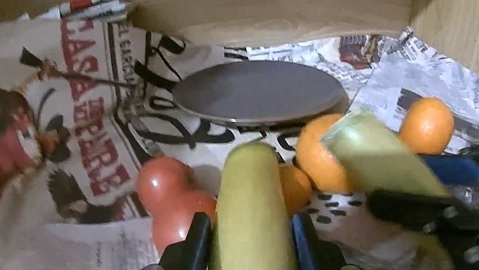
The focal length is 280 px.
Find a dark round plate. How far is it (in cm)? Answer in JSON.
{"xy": [251, 94], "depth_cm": 32.7}
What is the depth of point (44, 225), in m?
0.168
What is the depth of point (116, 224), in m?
0.183
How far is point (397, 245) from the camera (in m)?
0.163
